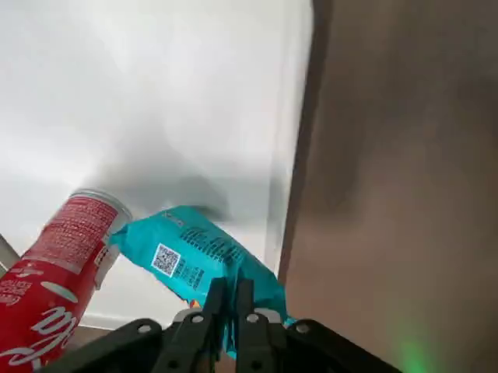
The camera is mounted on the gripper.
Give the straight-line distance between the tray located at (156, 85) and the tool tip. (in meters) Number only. 0.120
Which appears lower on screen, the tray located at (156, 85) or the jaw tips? the jaw tips
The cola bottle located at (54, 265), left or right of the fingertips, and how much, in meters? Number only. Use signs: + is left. 0.108
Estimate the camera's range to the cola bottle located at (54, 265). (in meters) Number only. 0.178
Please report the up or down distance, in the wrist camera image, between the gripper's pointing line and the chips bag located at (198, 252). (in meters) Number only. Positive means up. 0.020
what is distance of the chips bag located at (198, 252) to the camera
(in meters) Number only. 0.159
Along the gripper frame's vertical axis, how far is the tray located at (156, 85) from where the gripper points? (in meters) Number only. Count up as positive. 0.109
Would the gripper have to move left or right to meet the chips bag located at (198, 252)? left
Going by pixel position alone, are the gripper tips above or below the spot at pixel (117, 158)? below
